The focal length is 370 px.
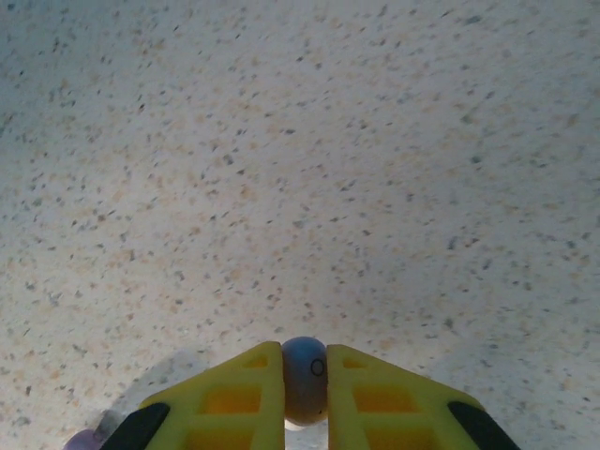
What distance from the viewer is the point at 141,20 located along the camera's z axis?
16.0 cm

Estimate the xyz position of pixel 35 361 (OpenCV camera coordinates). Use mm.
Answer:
(-109, 54, 149)

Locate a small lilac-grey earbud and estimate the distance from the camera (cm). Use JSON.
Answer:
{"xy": [304, 375], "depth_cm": 8.6}

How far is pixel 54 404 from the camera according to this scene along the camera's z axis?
14.7cm

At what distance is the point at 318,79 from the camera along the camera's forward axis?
0.510ft

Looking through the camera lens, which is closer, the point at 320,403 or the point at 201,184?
the point at 320,403

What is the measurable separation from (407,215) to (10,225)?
0.547 ft

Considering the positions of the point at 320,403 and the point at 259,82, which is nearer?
the point at 320,403

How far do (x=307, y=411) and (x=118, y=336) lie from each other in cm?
9.8

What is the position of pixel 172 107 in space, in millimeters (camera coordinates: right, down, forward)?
(-55, -52, 156)

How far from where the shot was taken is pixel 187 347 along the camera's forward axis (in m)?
0.147

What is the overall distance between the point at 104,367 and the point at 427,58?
186 millimetres

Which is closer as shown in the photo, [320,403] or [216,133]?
[320,403]

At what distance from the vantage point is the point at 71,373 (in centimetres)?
14.8

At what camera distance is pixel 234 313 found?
0.486 feet

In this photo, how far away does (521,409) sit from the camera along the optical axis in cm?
14.2

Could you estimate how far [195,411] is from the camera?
6.2cm

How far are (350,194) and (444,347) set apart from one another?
72 mm
